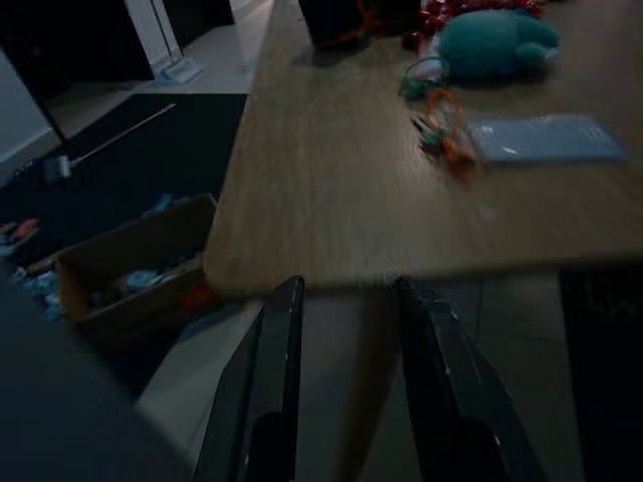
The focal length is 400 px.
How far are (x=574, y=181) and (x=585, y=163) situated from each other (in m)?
0.021

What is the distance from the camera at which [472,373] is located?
7.3cm

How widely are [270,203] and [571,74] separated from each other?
0.264 m

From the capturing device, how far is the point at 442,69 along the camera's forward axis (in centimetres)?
34.7

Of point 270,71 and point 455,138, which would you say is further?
point 270,71

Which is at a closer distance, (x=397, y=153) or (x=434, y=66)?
(x=397, y=153)

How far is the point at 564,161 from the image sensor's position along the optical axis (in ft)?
0.789

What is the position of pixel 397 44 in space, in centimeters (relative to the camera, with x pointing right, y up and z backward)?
(7.7, 20.8, -41.9)

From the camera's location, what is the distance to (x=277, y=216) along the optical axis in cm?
23.5

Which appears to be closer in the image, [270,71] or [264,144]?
[264,144]

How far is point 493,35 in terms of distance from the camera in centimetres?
31.1

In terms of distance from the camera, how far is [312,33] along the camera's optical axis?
429mm

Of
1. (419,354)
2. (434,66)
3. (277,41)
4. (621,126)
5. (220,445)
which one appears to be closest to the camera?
(220,445)

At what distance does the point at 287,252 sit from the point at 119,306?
3.197 feet

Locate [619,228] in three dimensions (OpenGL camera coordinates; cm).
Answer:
(14.5, 0.8, -19.7)

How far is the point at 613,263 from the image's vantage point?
186 mm

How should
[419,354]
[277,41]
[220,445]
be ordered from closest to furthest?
[220,445] → [419,354] → [277,41]

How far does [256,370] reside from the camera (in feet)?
0.242

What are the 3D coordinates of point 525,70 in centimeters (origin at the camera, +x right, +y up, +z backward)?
(16.7, 14.3, -33.1)

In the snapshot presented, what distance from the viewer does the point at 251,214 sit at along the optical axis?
23.9 centimetres

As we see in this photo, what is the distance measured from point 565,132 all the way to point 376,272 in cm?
17.0

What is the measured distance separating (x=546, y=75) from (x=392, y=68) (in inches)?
5.06

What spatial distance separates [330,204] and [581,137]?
167 mm
